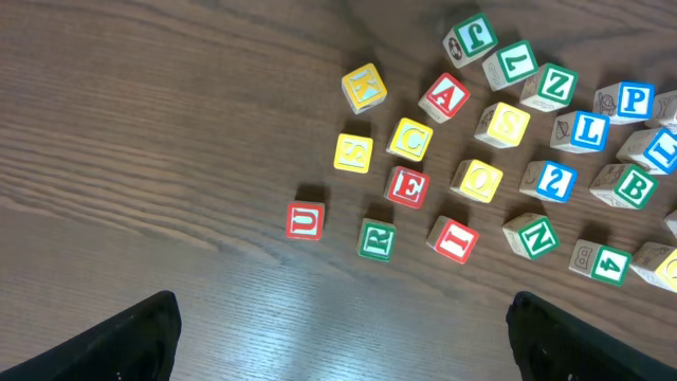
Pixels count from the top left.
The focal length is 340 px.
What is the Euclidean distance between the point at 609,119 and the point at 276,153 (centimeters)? 30.2
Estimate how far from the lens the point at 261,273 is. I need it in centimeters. 32.9
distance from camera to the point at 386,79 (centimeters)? 32.1
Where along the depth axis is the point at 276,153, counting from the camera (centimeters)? 32.4
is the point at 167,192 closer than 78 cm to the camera Yes.
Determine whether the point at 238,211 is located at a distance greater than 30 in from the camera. No.
